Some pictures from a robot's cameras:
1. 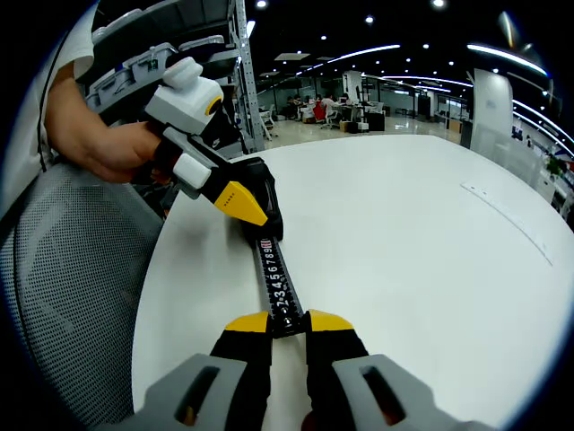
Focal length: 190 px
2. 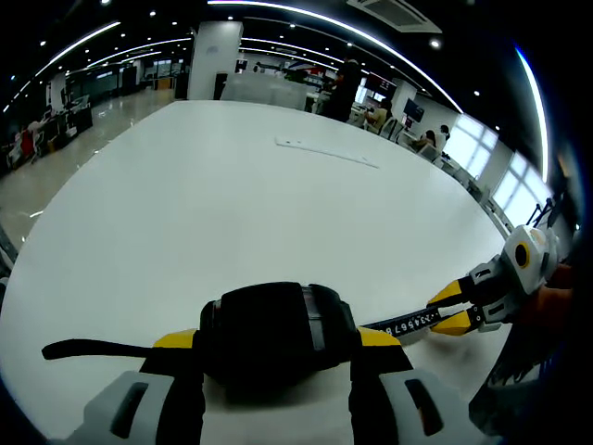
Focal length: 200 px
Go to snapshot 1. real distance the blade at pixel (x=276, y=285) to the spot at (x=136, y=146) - 190 mm
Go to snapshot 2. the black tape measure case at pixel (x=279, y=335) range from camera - 67 mm
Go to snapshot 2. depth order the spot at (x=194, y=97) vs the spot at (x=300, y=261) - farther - the spot at (x=194, y=97)
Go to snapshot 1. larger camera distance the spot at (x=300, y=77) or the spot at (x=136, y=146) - the spot at (x=300, y=77)
